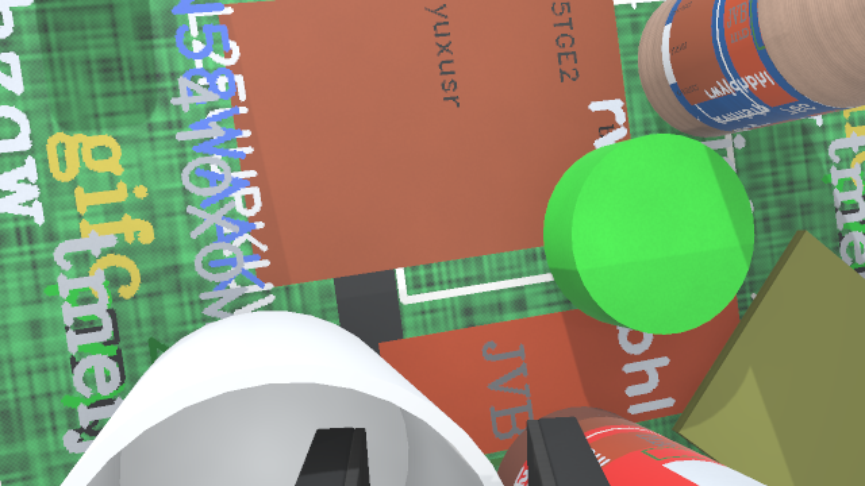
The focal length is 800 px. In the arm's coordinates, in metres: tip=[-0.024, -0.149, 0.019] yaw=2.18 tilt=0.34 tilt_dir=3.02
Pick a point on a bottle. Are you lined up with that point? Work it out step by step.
Bottle: at (752, 62)
Going straight down, the gripper lands at: (384, 400)
Offset right in the image ~ 0.089 m
Offset up in the image ~ 0.085 m
Image right, in the arm's axes = (cos(yaw), sin(yaw)) = (cos(2.18), sin(2.18)) = (-0.572, 0.820)
Image up, in the arm's axes = (-sin(yaw), cos(yaw)) = (-0.820, -0.572)
Move = offset right * image right + offset up * image up = 0.089 * (-0.572, 0.820) + 0.085 * (-0.820, -0.572) = (-0.121, 0.024) m
New position = tip + move = (-0.024, -0.149) + (-0.121, 0.024) = (-0.145, -0.125) m
Length of the move = sqrt((-0.121)**2 + 0.024**2) = 0.123 m
Lined up (within 0.02 m)? 0.123 >= 0.02, so no
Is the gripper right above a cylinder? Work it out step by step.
Cylinder: at (650, 234)
Going straight down, the gripper lands at: (384, 400)
Offset right in the image ~ 0.076 m
Offset up in the image ~ 0.043 m
Image right, in the arm's axes = (cos(yaw), sin(yaw)) = (cos(2.18), sin(2.18)) = (-0.572, 0.820)
Image up, in the arm's axes = (-sin(yaw), cos(yaw)) = (-0.820, -0.572)
Move = offset right * image right + offset up * image up = 0.076 * (-0.572, 0.820) + 0.043 * (-0.820, -0.572) = (-0.079, 0.038) m
New position = tip + move = (-0.024, -0.149) + (-0.079, 0.038) = (-0.103, -0.111) m
Length of the move = sqrt((-0.079)**2 + 0.038**2) = 0.088 m
Lined up (within 0.02 m)? 0.088 >= 0.02, so no
